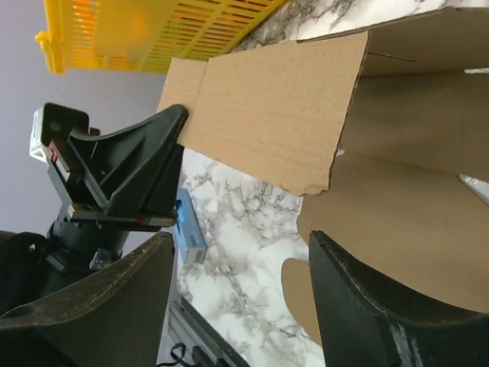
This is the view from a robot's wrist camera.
Q1. Suppose the yellow basket at x=121, y=15 and a cup placed at the exact middle of the image trade positions. Which way does the yellow basket at x=121, y=15 travel, left or right?
A1. right

Q2. Would someone who claims the yellow basket at x=121, y=15 lies right of the image centre be mistaken?
A2. yes

